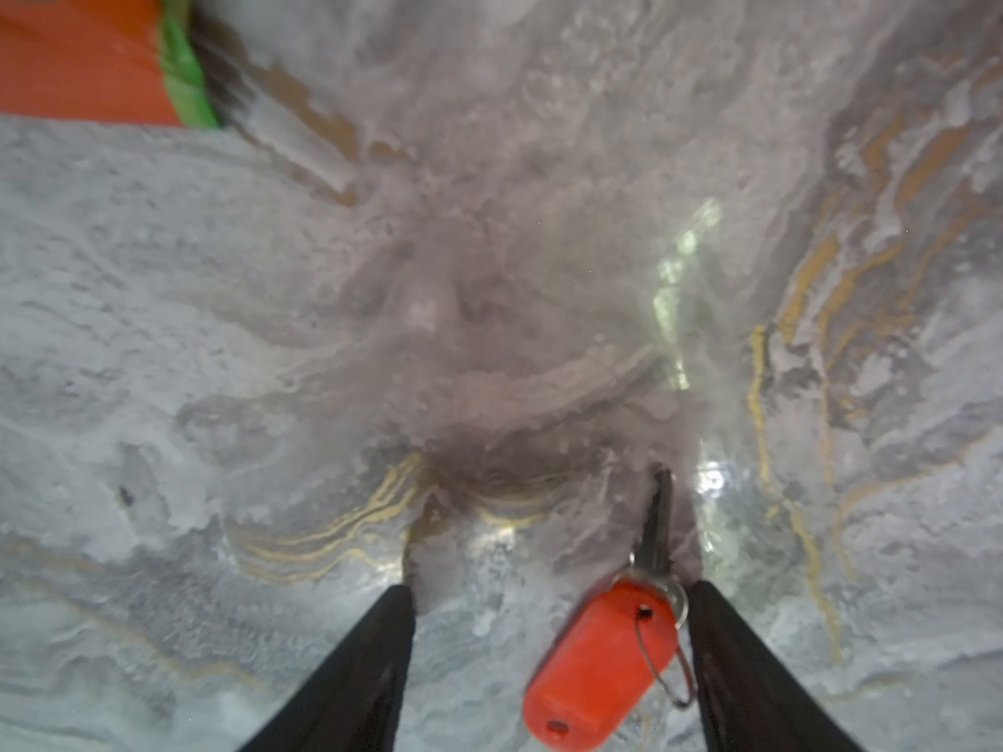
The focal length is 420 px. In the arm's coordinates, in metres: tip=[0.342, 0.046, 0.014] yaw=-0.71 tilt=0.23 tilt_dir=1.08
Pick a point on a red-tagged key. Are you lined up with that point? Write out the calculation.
Red-tagged key: pixel (597, 657)
Where the gripper would land: (541, 596)
Error right in the picture ~ 0.013 m
Error up in the picture ~ -0.010 m
Picture right, in the arm's axes = (cos(yaw), sin(yaw)) = (cos(-0.71), sin(-0.71)) = (0.758, -0.652)
Picture up, in the arm's axes = (-sin(yaw), cos(yaw)) = (0.652, 0.758)
Move = error right * picture right + error up * picture up = 0.013 * (0.758, -0.652) + (-0.010) * (0.652, 0.758) = (0.003, -0.016) m
New position = tip + move = (0.342, 0.046) + (0.003, -0.016) = (0.345, 0.030) m
Distance to move = sqrt(0.003**2 + (-0.016)**2) = 0.016 m
Lined up (within 0.02 m)? 0.016 < 0.02, so yes
